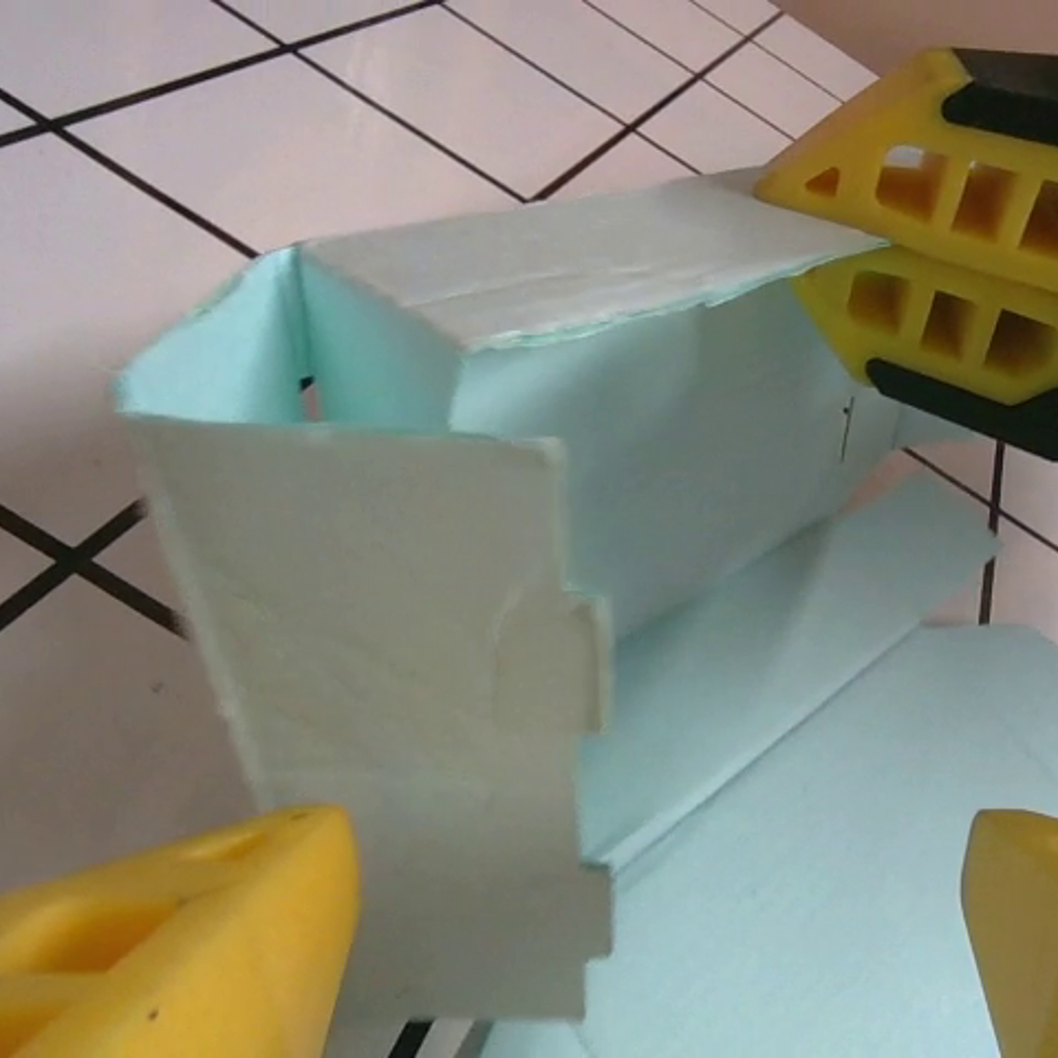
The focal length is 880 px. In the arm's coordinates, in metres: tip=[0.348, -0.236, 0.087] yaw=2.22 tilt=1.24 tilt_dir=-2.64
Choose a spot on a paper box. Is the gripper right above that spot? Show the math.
Paper box: pixel (419, 616)
Where the gripper would land: (470, 1021)
Gap right in the picture ≈ -0.032 m
Gap up in the picture ≈ 0.011 m
Picture right, in the arm's axes = (cos(yaw), sin(yaw)) = (cos(2.22), sin(2.22)) = (-0.605, 0.797)
Picture up, in the arm's axes = (-sin(yaw), cos(yaw)) = (-0.797, -0.605)
Move = gap right × picture right + gap up × picture up = -0.032 × (-0.605, 0.797) + 0.011 × (-0.797, -0.605) = (0.011, -0.032) m
New position = tip + move = (0.348, -0.236) + (0.011, -0.032) = (0.359, -0.268) m
Distance to move = √(0.011² + (-0.032)²) = 0.034 m
Lined up (within 0.02 m)? 0.034 ≥ 0.02, so no
